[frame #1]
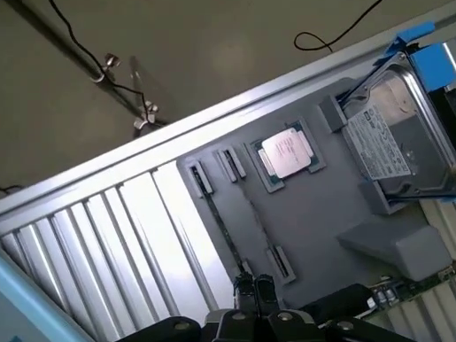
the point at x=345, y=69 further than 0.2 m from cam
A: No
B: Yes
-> B
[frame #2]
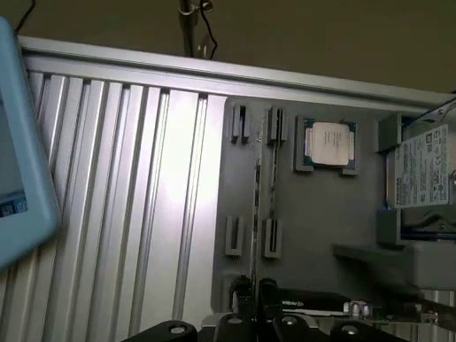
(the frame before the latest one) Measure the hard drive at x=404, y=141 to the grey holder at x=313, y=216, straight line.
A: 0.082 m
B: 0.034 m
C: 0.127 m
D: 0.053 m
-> C
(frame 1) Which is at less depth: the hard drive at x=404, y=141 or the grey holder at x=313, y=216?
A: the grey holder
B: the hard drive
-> B
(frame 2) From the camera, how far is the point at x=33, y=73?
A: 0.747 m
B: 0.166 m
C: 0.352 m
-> C
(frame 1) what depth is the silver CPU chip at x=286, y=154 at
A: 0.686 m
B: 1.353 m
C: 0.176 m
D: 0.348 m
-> D
